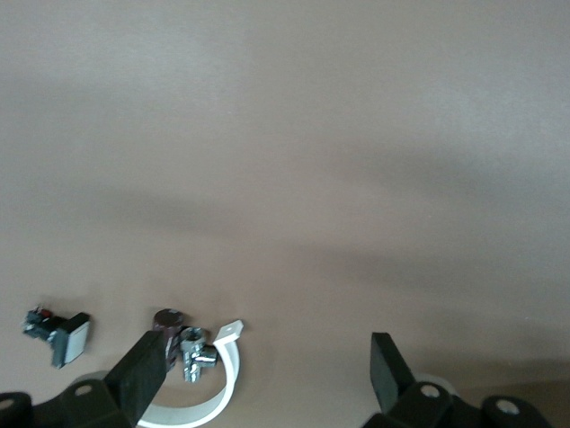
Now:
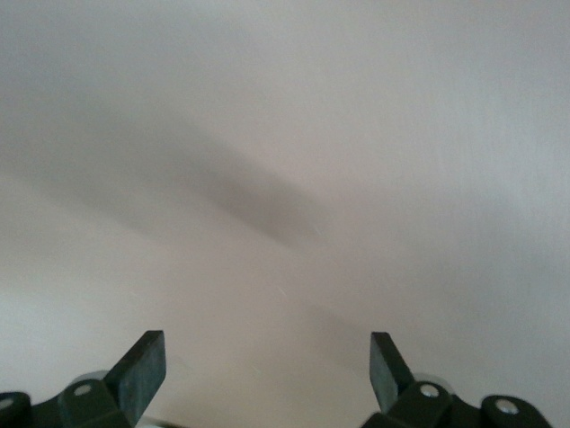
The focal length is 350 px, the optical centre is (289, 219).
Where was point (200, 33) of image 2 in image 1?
[421, 230]
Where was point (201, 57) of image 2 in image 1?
[424, 242]
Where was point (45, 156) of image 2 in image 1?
[325, 332]
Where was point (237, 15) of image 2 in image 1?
[443, 213]
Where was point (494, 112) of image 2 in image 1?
out of view
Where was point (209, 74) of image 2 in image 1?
[431, 250]
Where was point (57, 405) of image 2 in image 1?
on the gripper
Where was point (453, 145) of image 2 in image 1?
out of view
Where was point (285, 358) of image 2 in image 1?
hidden
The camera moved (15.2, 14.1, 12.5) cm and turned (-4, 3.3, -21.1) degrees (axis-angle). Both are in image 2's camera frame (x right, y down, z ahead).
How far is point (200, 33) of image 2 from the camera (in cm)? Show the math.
Match in image 1: (421, 230)
Lens distortion: small
With the camera's turn undone = (421, 230) rotated by (4, -3.3, 21.1) degrees = (390, 248)
Parallax in y = 248 − 33 = 215 px
Pixels from centre = 248 − 219 = 29 px
Depth = (focal length × move down − pixels from centre × move ahead) ÷ parallax = (350 × 14.1 − 29 × 12.5) ÷ 215 = (4935 − 362.5) ÷ 215 = 4572.5 ÷ 215 = 21.3 cm
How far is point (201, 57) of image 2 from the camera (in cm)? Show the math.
Match in image 1: (424, 242)
Lens distortion: small
With the camera's turn undone = (424, 242) rotated by (4, -3.3, 21.1) degrees = (389, 260)
Parallax in y = 260 − 57 = 203 px
Pixels from centre = 260 − 219 = 41 px
Depth = (focal length × move down − pixels from centre × move ahead) ÷ parallax = (350 × 14.1 − 41 × 12.5) ÷ 203 = (4935 − 512.5) ÷ 203 = 4422.5 ÷ 203 = 21.8 cm
